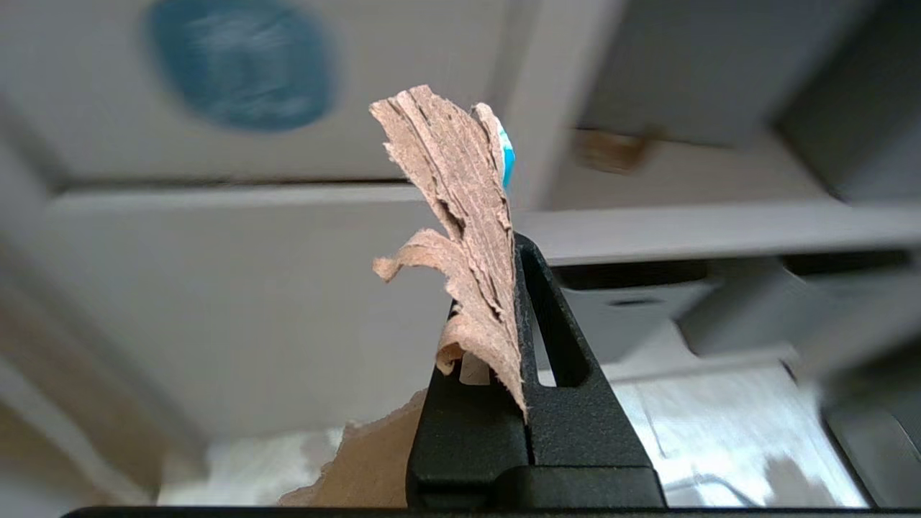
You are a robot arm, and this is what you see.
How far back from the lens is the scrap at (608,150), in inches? Approximately 24.1 in.
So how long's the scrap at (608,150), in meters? About 0.102 m.
